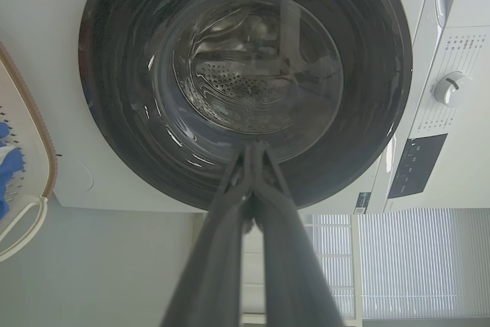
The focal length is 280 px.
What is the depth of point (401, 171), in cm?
55.7
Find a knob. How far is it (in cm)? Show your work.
Position in the image: (452, 91)
Edge pixels: (444, 103), (462, 73)
Apparent size = √((462 − 444)² + (103 − 73)²) = 35 px
Real size ≈ 5.7 cm
Depth = focal length × real size / apparent size = 280 × 5.7 / 35 = 45.6 cm
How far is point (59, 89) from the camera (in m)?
0.462
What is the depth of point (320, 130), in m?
0.486
